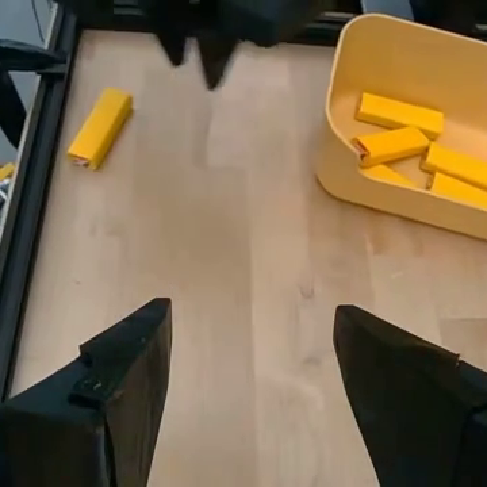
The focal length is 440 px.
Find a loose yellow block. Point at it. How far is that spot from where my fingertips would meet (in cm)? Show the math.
Where the fingertips would meet: at (266, 324), depth ≈ 11.0 cm
Loose yellow block: at (99, 129), depth ≈ 35.6 cm
Ahead = object depth - fingertip depth = 35.6 - 11.0 = 24.6 cm
Right of the fingertips ≈ -11.3 cm
Down from the fingertips ≈ -11.6 cm
Total distance = sqrt(ahead^2 + right^2 + down^2) = sqrt(24.6^2 + (-11.3)^2 + (-11.6)^2) = 29.5 cm
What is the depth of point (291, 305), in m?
0.321
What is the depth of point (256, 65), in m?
0.423
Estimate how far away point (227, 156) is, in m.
0.374
